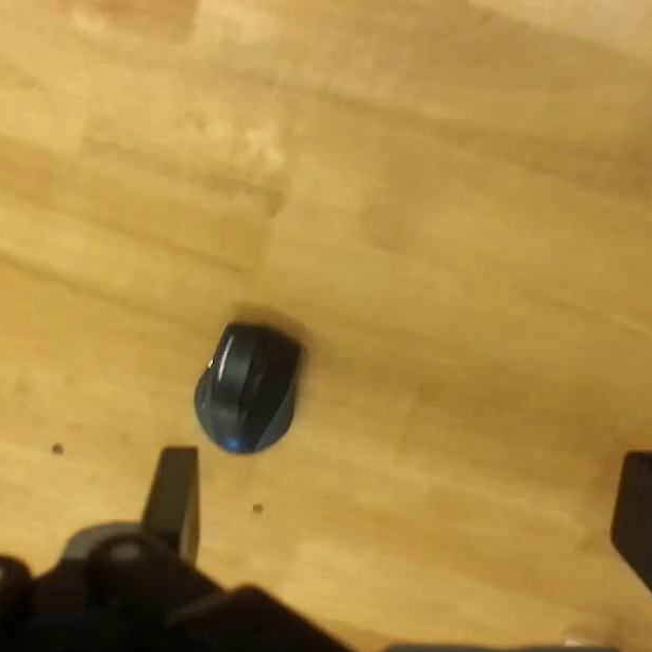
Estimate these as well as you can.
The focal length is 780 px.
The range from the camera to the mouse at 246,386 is 51.2 cm.
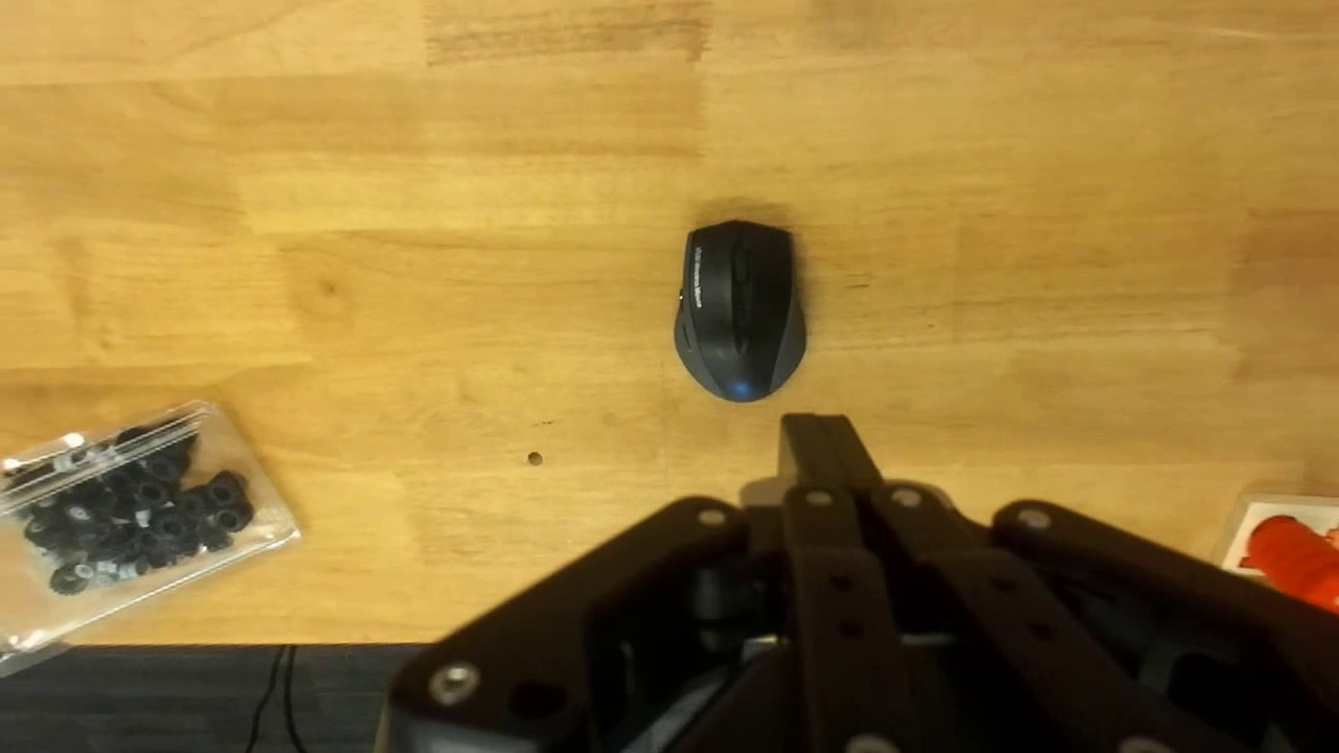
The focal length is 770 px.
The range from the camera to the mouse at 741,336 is 38.2 cm.
